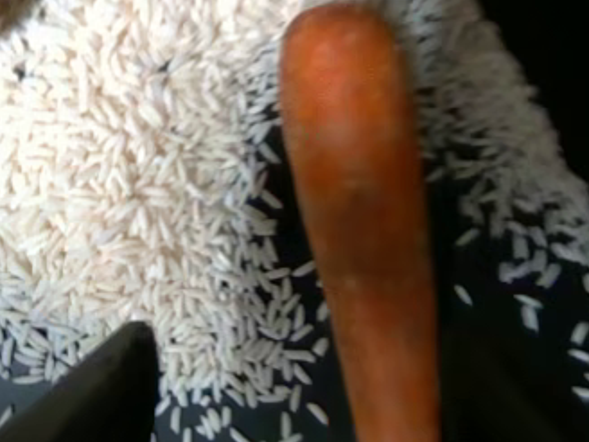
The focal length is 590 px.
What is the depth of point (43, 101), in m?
0.13
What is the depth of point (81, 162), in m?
0.14
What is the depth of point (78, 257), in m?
0.14
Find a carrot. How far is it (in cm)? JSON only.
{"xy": [347, 96], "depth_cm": 11.1}
